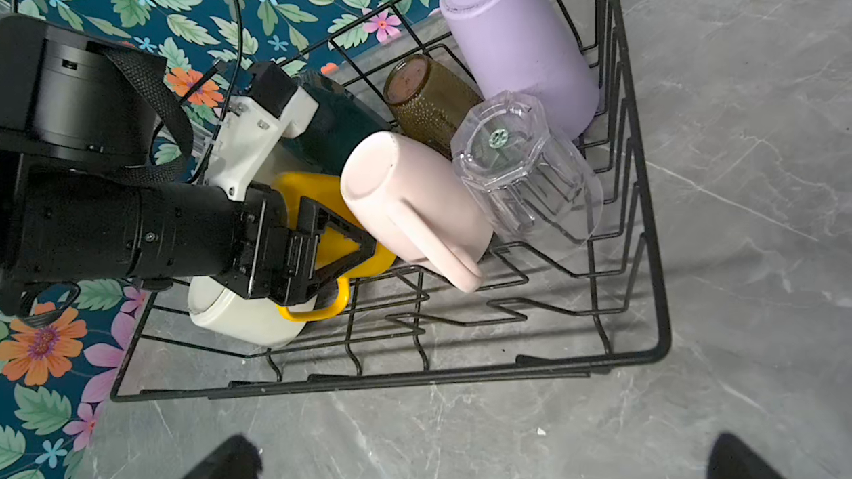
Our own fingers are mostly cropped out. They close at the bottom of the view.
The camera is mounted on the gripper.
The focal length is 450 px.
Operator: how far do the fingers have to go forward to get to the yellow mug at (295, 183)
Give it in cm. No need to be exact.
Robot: 27 cm.
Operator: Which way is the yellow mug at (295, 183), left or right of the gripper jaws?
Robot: Left.
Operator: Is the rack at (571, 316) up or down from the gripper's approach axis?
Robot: Down.
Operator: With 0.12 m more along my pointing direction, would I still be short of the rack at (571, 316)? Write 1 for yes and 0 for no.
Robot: 1
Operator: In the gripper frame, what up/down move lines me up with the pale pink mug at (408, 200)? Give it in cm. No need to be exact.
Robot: Down by 5 cm.
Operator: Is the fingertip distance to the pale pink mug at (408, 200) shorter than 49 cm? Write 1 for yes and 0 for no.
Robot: 1
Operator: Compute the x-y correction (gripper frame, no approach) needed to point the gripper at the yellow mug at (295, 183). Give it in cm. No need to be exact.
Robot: Left by 14 cm; down by 7 cm.
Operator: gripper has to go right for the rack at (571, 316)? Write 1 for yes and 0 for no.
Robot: 1
